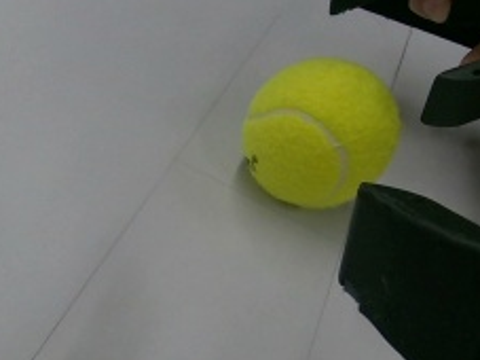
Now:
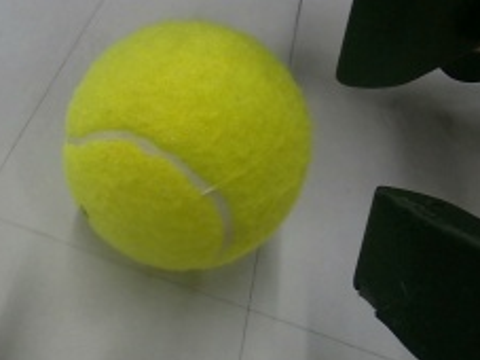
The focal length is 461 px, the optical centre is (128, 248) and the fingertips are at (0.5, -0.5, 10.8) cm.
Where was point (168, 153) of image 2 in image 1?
[318, 122]
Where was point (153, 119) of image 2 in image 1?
[312, 103]
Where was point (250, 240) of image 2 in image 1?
[355, 183]
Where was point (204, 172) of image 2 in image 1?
[336, 134]
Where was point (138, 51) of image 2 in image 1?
[304, 70]
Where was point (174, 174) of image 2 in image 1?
[319, 133]
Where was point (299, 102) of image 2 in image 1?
[394, 108]
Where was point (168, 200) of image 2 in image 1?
[313, 148]
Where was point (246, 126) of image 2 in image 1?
[363, 112]
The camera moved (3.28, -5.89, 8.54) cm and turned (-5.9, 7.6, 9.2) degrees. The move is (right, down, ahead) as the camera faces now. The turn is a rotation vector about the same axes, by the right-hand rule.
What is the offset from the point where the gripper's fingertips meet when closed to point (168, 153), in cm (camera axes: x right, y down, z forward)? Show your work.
Same point in image 1: (318, 122)
Lens distortion: small
Corrected for the turn = (318, 122) rotated by (5.9, -7.6, -9.2) degrees = (230, 52)
Parallax in y = 52 − 153 = -101 px
Pixels from centre = 52 − 248 = -196 px
Depth = (focal length × move down − pixels from centre × move ahead) ÷ parallax = (461 × (-5.89) − (-196) × 8.54) ÷ (-101) = (-2715.29 − (-1673.84)) ÷ (-101) = -1041.45 ÷ (-101) = 10.3 cm
Right of the camera = (x − centre x) × depth ÷ focal length = (168 − 128) × 10.3 ÷ 461 = 0.9 cm
Down from the camera = (y − centre y) × depth ÷ focal length = (153 − 248) × 10.3 ÷ 461 = -2.1 cm
Offset = (right, down, depth) − fingertips = (0.9, -2.1, 10.3) − (0.5, -0.5, 10.8) = (0.4, -1.6, -0.5) cm
Would closing now pinch that exact spot? maybe
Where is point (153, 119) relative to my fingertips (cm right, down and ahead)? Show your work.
Same point in image 1: (312, 103)
Lens distortion: small
Corrected for the turn = (312, 103) rotated by (5.9, -7.6, -9.2) degrees = (222, 33)
Parallax in y = 33 − 119 = -86 px
Pixels from centre = 33 − 248 = -215 px
Depth = (focal length × move down − pixels from centre × move ahead) ÷ parallax = (461 × (-5.89) − (-215) × 8.54) ÷ (-86) = (-2715.29 − (-1836.1)) ÷ (-86) = -879.19 ÷ (-86) = 10.2 cm
Right of the camera = (x − centre x) × depth ÷ focal length = (153 − 128) × 10.2 ÷ 461 = 0.6 cm
Down from the camera = (y − centre y) × depth ÷ focal length = (119 − 248) × 10.2 ÷ 461 = -2.9 cm
Offset = (right, down, depth) − fingertips = (0.6, -2.9, 10.2) − (0.5, -0.5, 10.8) = (0.1, -2.4, -0.6) cm
Would closing now pinch that exact spot? no
